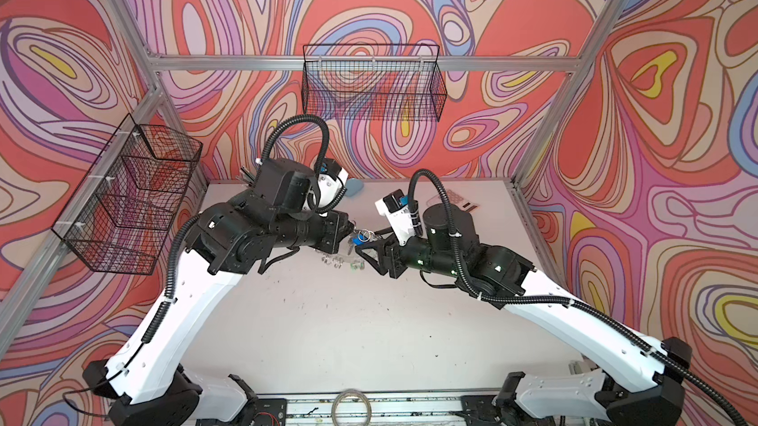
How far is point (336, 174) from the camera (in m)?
0.545
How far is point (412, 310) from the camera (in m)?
0.921
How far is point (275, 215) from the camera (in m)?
0.423
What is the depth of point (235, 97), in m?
1.023
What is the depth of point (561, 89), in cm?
100.3
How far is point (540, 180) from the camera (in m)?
1.157
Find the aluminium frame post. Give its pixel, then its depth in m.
(153, 57), 0.895 m
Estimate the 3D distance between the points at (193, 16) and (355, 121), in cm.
53.6
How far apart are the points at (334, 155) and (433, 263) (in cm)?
74.1
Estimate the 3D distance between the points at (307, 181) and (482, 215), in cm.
86.5
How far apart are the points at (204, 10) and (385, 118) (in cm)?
59.2
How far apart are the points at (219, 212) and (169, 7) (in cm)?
73.6
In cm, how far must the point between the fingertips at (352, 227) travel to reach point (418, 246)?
12.7
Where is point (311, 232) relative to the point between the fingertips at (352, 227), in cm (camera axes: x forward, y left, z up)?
-11.5, 6.2, -0.3
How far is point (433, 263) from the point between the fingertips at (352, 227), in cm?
16.0
